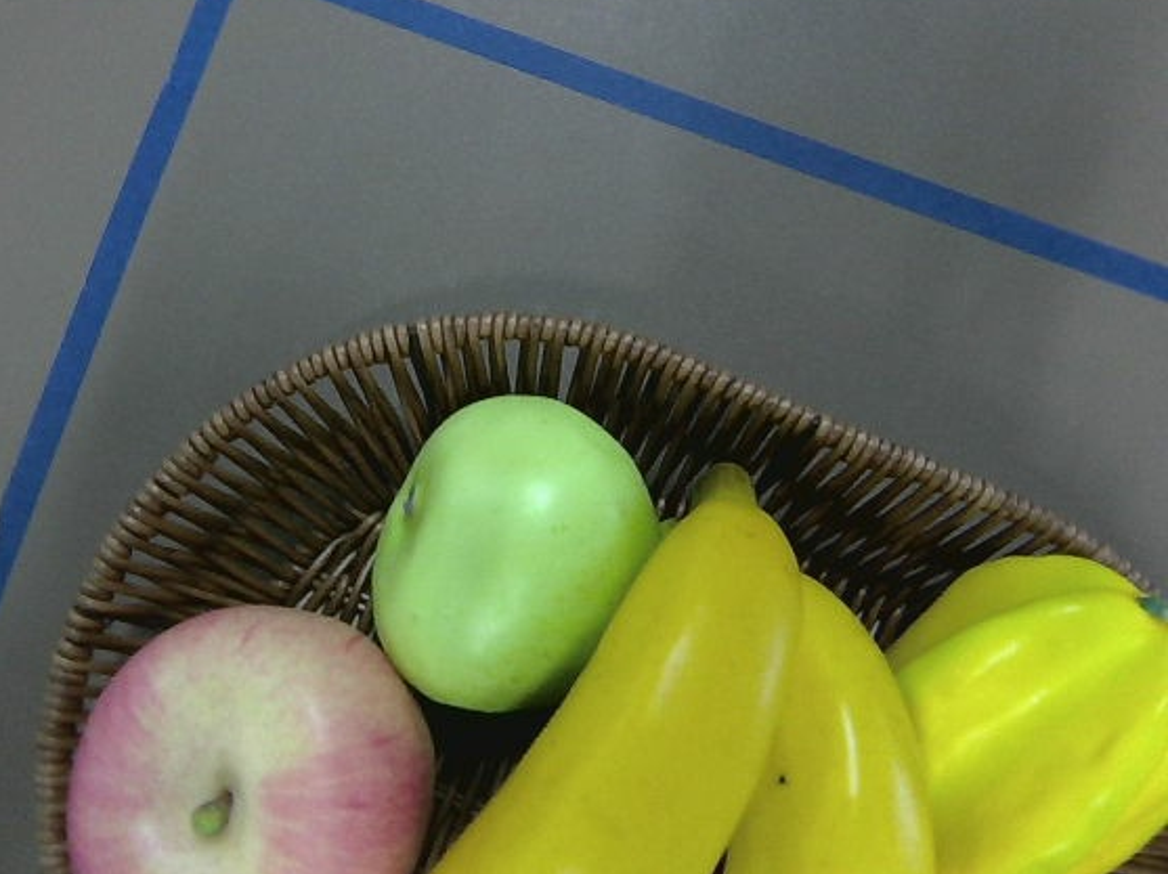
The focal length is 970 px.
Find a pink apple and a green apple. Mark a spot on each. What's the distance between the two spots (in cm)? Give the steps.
Pink apple: pixel (252, 766), depth ≈ 20.2 cm
Green apple: pixel (523, 525), depth ≈ 21.3 cm
Offset across the image ≈ 7.5 cm
Depth offset = 21.3 - 20.2 = 1.1 cm
Distance = √(offset across the image² + depth offset²) = √(7.5² + 1.1²) = 7.6 cm
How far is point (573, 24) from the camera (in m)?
0.289
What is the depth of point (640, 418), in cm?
25.8
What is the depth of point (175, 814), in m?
0.203
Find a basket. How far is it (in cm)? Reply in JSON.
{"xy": [261, 514], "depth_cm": 26.5}
